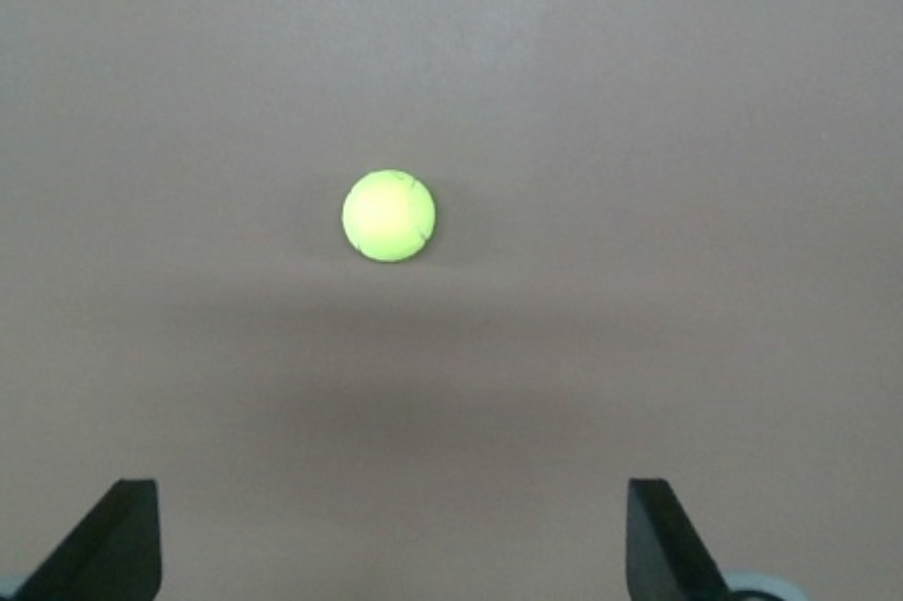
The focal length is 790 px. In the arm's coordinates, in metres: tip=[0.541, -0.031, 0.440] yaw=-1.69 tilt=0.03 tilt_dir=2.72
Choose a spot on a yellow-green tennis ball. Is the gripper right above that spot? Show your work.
Yellow-green tennis ball: pixel (387, 205)
Where the gripper would land: (438, 204)
Gap right in the image ≈ -0.035 m
Gap up in the image ≈ 0.007 m
Image right, in the arm's axes = (cos(yaw), sin(yaw)) = (cos(-1.69), sin(-1.69)) = (-0.119, -0.993)
Image up, in the arm's axes = (-sin(yaw), cos(yaw)) = (0.993, -0.119)
Move = gap right * image right + gap up * image up = -0.035 * (-0.119, -0.993) + 0.007 * (0.993, -0.119) = (0.011, 0.034) m
New position = tip + move = (0.541, -0.031) + (0.011, 0.034) = (0.552, 0.003) m
Distance to move = sqrt(0.011^2 + 0.034^2) = 0.036 m
Lined up (within 0.02 m)? 0.036 >= 0.02, so no
